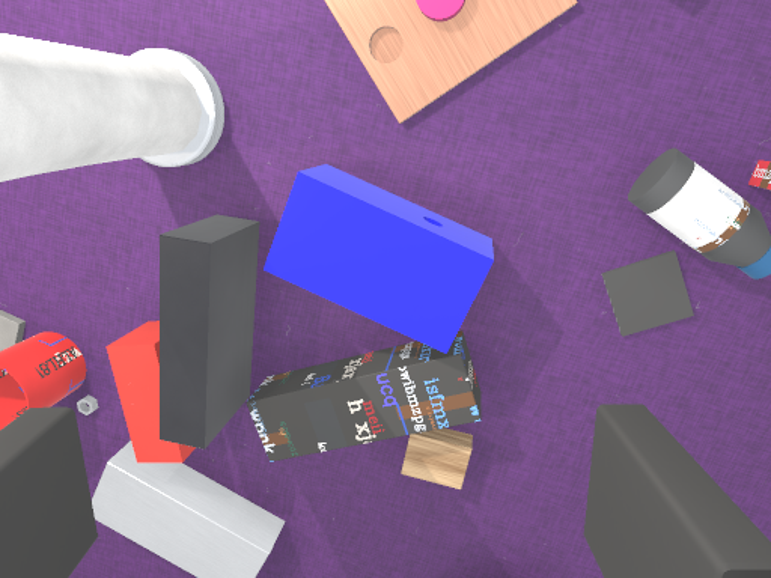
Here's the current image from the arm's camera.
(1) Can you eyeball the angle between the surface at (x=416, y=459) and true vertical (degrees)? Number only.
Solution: 90
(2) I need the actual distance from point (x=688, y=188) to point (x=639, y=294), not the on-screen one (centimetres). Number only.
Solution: 10
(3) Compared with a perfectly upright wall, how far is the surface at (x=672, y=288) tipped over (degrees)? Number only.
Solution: 90
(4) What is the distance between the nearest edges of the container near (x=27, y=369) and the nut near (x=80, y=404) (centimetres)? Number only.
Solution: 1
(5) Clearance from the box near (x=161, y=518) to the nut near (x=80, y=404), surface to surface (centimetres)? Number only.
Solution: 5
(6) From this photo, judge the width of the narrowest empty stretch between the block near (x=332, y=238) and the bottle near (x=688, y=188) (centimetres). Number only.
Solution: 10
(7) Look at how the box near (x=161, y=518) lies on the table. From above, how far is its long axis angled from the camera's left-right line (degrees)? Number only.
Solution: 28
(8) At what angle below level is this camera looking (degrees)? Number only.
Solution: 71
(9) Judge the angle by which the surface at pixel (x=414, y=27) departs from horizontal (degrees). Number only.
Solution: 0
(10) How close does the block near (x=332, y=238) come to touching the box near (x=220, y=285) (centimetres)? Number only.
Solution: 3
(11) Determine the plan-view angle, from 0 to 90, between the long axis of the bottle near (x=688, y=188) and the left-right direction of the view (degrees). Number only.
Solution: 35
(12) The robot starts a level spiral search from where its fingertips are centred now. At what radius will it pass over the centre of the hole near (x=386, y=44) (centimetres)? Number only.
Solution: 12
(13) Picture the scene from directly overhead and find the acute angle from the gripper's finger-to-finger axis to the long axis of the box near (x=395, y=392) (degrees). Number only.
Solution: 17
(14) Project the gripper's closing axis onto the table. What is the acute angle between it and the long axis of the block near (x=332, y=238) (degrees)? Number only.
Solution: 24
